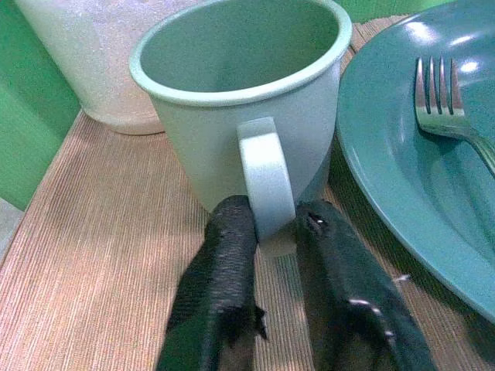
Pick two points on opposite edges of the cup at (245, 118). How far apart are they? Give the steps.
Actual size ≈ 7.0 cm
Opposite edges: (153, 103), (332, 133)
Size in pixels = sqrt((332 - 153)^2 + (133 - 103)^2) = 181 px
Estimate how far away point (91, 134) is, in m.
0.216
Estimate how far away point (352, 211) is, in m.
0.154
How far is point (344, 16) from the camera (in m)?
0.114
